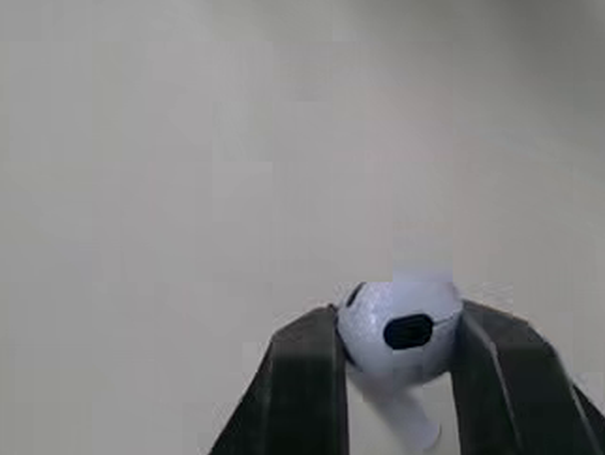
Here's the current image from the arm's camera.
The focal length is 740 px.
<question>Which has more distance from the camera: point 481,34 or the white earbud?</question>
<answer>Point 481,34.</answer>
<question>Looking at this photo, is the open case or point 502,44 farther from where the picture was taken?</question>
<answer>This photo doesn't show any open case.</answer>
